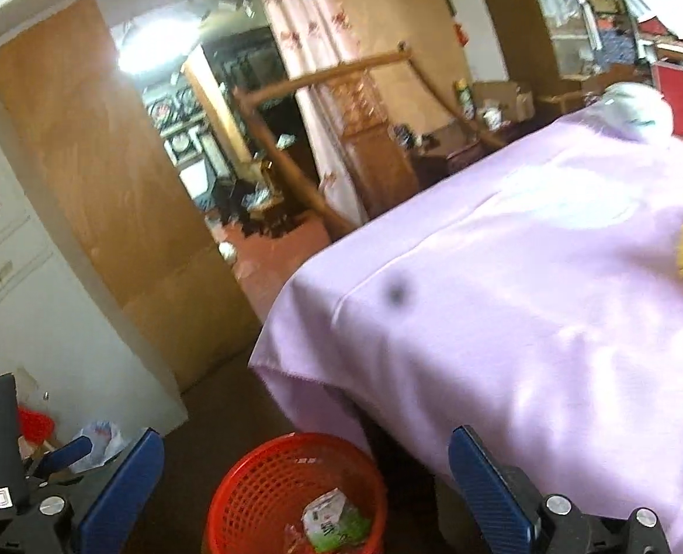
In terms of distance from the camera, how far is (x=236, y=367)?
1483 millimetres

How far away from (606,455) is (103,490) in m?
0.185

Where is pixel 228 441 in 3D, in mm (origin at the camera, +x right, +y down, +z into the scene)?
(-396, 578, 1133)

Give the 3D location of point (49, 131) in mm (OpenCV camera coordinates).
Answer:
(-1117, -641, 994)

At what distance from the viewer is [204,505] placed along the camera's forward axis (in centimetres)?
90.7

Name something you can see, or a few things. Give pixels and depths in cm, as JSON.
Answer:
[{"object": "red basket", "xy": [246, 492], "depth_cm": 38.6}]

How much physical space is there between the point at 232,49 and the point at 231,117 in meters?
0.795

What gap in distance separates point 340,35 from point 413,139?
712 millimetres

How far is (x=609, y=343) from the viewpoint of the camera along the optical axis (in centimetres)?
16.0

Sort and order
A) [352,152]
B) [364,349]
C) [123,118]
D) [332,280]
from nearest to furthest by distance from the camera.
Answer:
1. [364,349]
2. [332,280]
3. [352,152]
4. [123,118]

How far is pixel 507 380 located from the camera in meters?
0.165

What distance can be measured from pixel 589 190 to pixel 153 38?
10.143 feet

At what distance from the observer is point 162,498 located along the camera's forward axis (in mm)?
952

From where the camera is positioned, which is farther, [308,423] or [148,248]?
[148,248]

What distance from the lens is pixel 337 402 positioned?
444mm

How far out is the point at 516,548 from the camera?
0.189ft

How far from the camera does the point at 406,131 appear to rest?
75.22 inches
